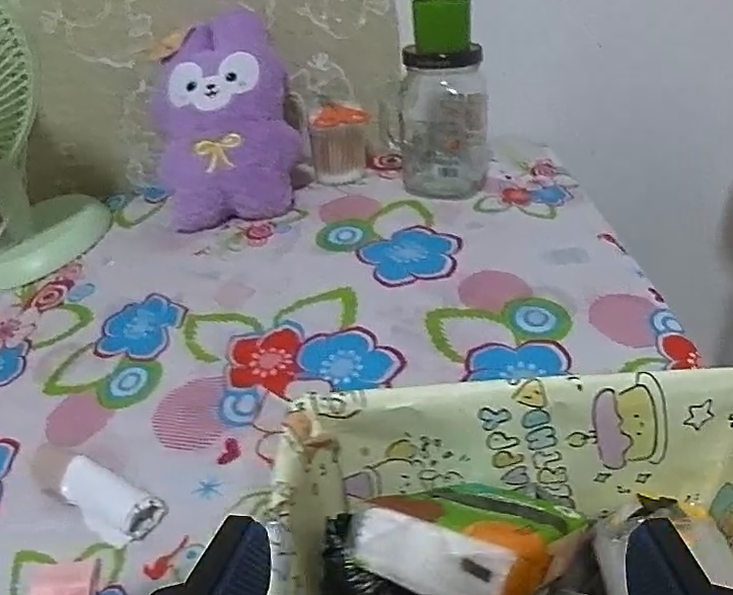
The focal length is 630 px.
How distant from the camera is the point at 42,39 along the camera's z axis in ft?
1.962

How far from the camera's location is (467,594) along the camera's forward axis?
0.524 ft

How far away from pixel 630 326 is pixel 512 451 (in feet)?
0.693

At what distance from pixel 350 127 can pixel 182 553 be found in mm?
444

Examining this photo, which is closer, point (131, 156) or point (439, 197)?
point (439, 197)

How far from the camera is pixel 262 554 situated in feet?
0.360

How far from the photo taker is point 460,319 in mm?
422

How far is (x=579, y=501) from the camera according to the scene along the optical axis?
24.5 cm

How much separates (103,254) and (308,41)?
30.4cm

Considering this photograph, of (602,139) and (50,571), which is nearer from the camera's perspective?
(50,571)

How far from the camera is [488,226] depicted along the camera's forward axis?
1.736ft

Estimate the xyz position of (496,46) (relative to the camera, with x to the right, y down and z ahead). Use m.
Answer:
(0.135, -0.280, 0.640)

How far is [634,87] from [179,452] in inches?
24.61

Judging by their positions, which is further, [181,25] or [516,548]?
[181,25]

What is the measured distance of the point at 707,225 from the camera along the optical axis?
765 millimetres

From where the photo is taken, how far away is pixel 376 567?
0.178 metres

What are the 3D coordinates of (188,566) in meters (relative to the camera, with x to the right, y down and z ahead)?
(-0.092, 0.130, 0.282)

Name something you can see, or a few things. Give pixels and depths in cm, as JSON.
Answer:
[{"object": "white roll", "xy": [112, 499], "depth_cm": 30.0}, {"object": "purple plush", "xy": [227, 119], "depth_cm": 55.6}, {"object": "tissue pack", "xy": [466, 544], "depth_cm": 16.6}]
